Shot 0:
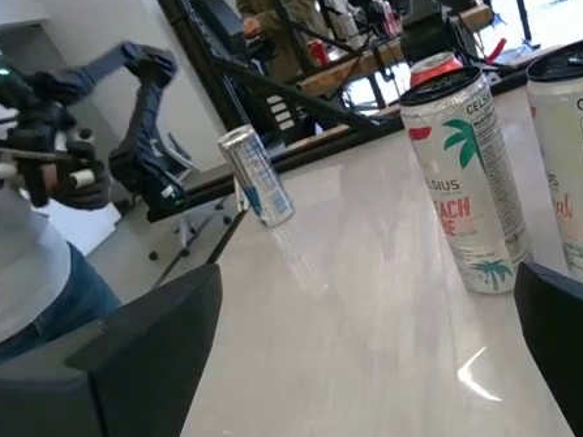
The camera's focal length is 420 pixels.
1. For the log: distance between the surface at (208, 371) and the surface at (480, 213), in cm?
29 cm
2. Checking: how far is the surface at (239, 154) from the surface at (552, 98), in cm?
44 cm
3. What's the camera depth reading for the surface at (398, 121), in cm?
74 cm
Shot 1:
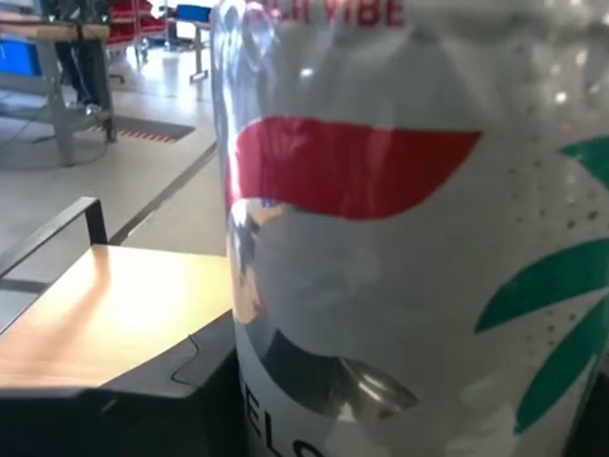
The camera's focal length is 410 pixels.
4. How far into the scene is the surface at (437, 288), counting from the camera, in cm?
5 cm
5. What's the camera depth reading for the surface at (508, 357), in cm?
5 cm
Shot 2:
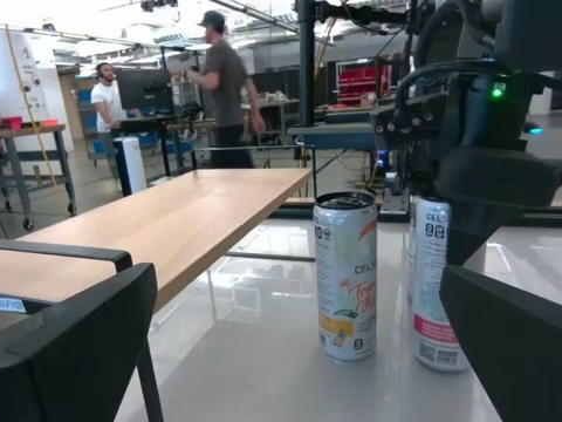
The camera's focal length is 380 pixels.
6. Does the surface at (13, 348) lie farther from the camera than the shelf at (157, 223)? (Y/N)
N
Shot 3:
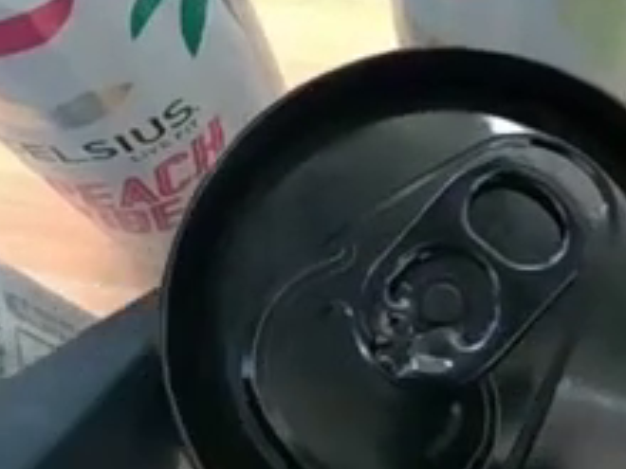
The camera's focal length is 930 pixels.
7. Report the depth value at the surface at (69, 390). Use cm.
8 cm
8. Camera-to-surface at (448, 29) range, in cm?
13 cm
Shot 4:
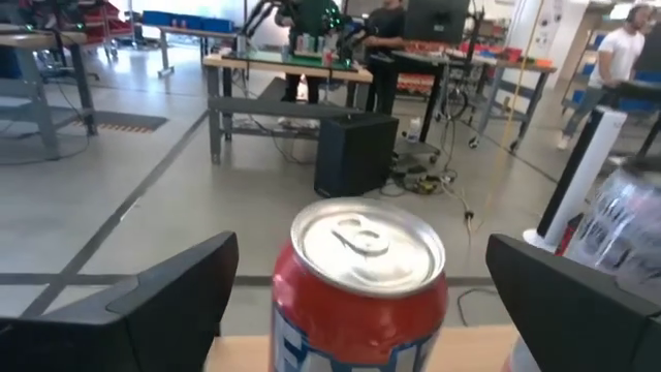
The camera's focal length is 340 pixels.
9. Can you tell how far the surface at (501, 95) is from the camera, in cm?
434 cm
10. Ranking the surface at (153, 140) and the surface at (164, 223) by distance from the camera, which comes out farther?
The surface at (153, 140)
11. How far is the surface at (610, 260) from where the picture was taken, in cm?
13 cm
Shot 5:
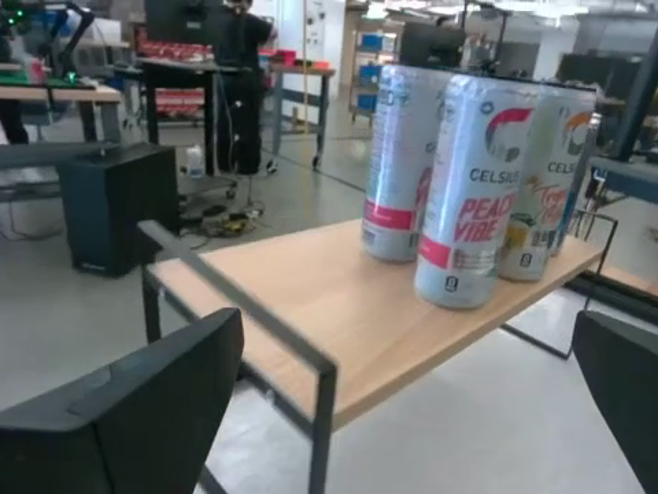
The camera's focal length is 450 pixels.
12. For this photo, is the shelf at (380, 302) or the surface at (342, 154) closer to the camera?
The shelf at (380, 302)
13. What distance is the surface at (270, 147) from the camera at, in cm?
392 cm
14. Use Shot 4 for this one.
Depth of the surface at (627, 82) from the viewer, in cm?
328 cm
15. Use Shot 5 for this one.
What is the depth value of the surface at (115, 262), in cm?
211 cm
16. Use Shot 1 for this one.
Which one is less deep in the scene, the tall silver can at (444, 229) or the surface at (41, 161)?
The tall silver can at (444, 229)
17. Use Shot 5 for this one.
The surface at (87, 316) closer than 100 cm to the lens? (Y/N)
N
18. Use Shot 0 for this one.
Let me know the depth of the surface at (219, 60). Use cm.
76 cm
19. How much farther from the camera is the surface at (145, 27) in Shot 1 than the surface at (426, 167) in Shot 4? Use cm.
96 cm
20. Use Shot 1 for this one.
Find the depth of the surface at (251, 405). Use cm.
7 cm
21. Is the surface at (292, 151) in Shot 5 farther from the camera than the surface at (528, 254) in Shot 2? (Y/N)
Y
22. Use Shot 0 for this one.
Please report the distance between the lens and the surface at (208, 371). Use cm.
41 cm
